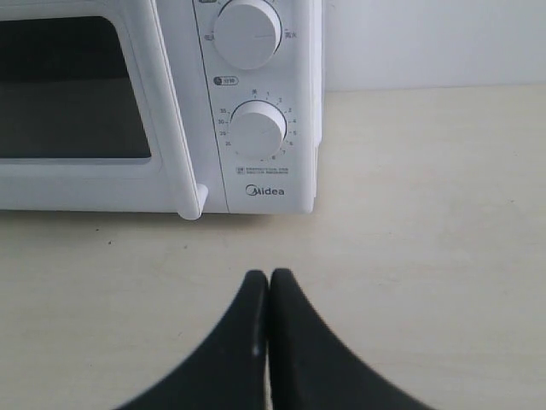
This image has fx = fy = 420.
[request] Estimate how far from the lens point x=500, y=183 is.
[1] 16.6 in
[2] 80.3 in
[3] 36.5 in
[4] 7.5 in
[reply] [1]
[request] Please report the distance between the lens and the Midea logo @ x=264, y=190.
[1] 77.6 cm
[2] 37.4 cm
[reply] [2]
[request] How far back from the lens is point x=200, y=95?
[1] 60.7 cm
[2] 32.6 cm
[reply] [2]
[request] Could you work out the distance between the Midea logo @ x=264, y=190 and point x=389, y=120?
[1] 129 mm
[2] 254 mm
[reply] [2]
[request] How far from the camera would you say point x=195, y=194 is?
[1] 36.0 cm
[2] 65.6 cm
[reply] [1]
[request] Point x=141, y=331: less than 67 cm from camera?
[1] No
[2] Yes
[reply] [2]
